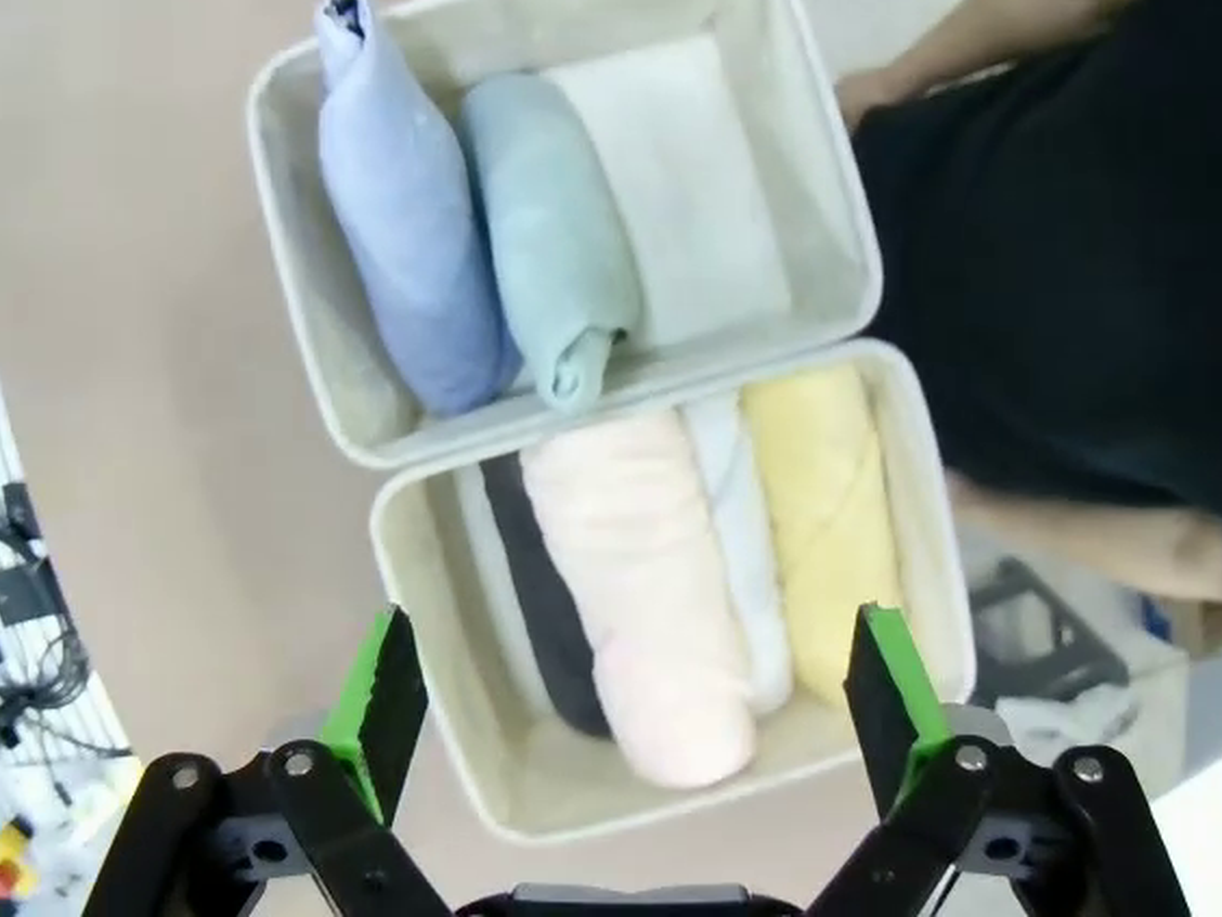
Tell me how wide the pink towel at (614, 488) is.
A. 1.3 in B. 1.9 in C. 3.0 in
C. 3.0 in
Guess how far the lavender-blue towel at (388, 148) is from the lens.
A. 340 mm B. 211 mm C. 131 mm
A. 340 mm
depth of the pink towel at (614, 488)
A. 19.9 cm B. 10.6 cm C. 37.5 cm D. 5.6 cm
C. 37.5 cm
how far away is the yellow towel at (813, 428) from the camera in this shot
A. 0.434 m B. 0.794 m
A. 0.434 m
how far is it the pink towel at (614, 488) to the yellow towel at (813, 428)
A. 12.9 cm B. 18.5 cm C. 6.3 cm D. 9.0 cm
A. 12.9 cm
